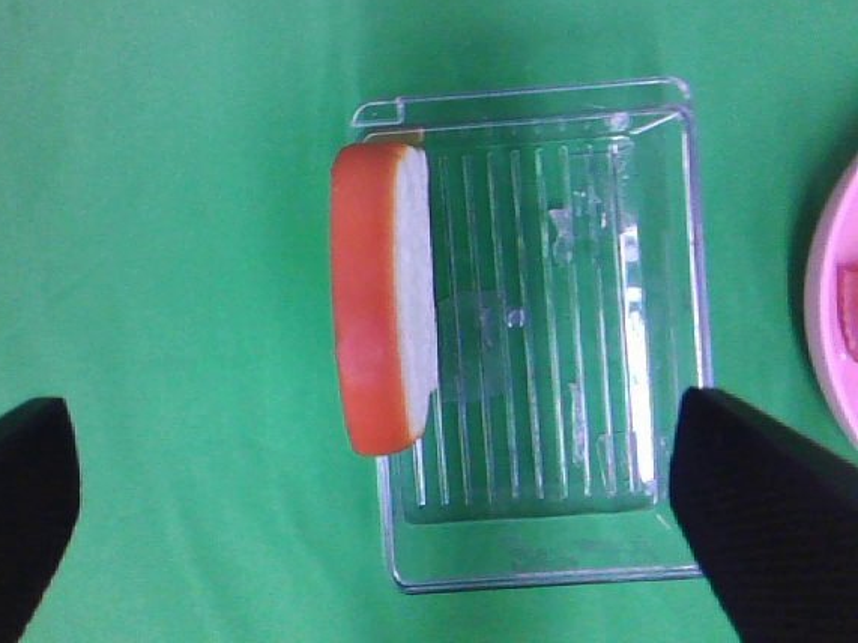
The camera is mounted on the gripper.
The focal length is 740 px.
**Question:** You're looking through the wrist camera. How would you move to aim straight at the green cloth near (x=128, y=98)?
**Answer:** It needs 108 millimetres left and 17 millimetres up.

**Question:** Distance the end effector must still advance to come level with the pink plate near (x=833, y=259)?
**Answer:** 185 millimetres along the approach axis.

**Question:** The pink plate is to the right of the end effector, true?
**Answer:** Yes.

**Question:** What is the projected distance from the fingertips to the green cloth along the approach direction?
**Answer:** Roughly 239 millimetres.

